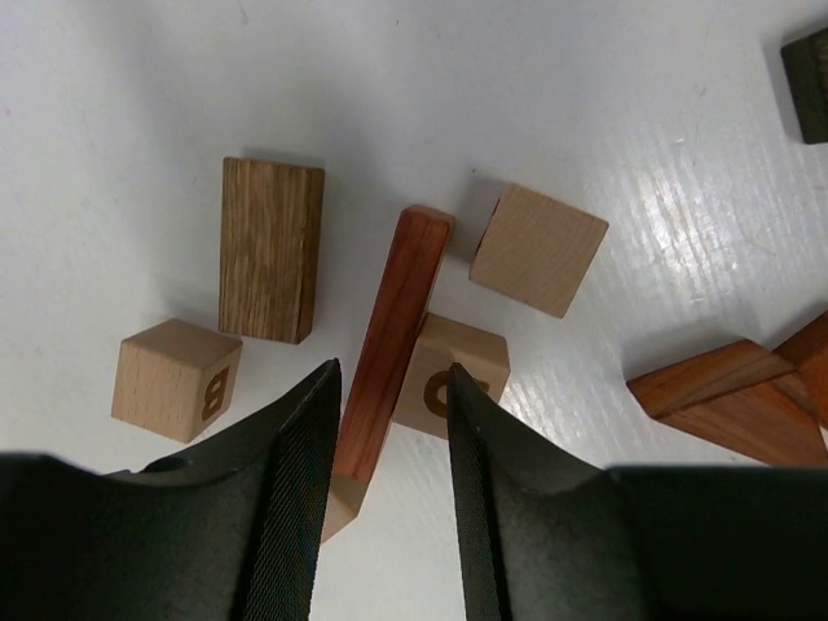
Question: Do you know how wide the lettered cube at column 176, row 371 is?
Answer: about 4.0 centimetres

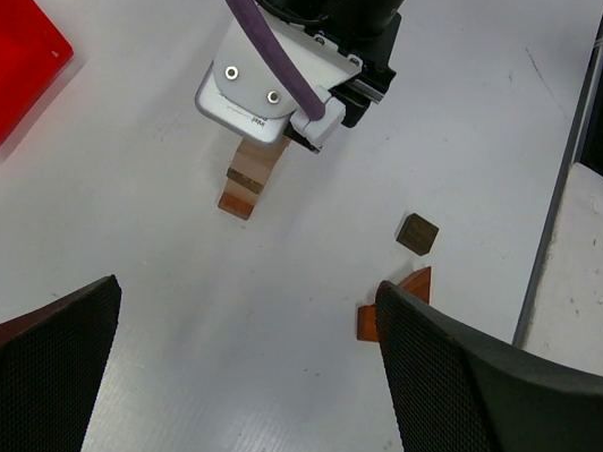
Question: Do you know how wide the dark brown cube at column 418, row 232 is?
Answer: about 3.4 centimetres

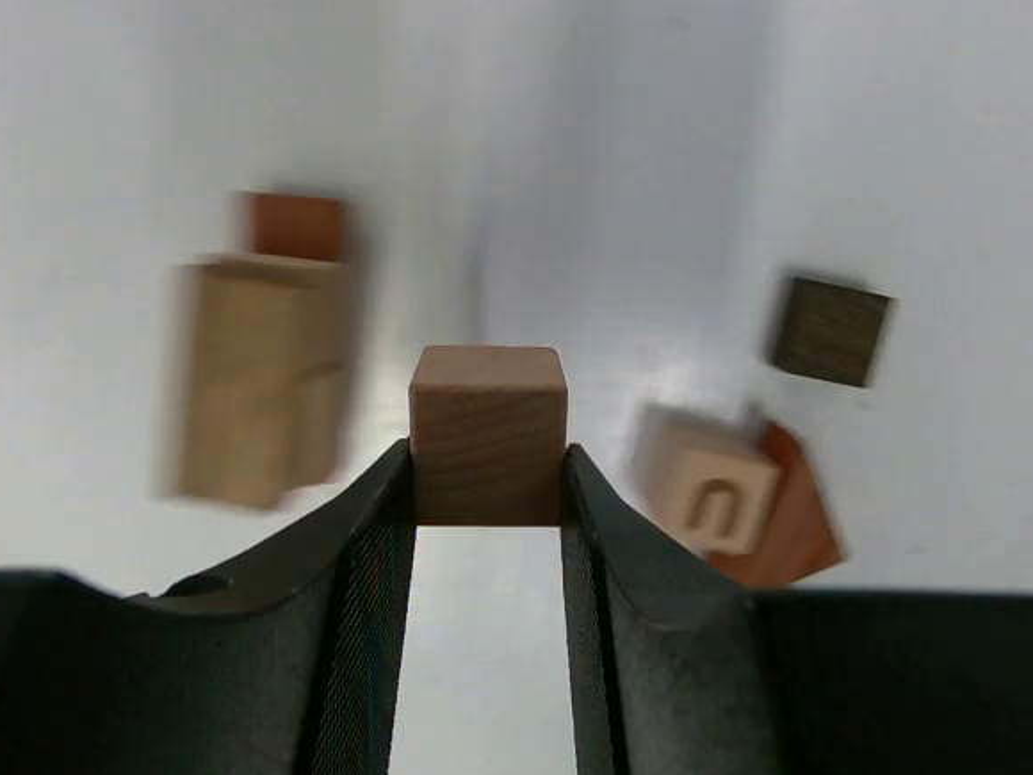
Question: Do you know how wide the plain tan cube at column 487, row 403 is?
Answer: about 3.0 centimetres

